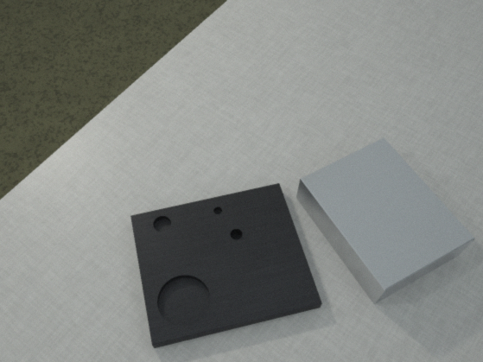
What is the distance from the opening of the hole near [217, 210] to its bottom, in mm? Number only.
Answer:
4
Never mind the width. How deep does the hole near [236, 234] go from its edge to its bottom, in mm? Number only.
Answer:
8
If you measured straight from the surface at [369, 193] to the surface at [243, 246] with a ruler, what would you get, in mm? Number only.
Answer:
101
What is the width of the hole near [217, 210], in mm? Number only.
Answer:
7
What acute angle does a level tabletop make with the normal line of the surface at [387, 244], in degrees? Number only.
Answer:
90
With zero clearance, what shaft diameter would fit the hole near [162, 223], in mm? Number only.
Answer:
14
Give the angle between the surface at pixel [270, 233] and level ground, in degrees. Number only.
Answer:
0
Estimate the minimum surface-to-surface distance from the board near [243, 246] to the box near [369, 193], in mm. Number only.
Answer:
11
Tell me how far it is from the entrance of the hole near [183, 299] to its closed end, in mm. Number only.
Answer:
5
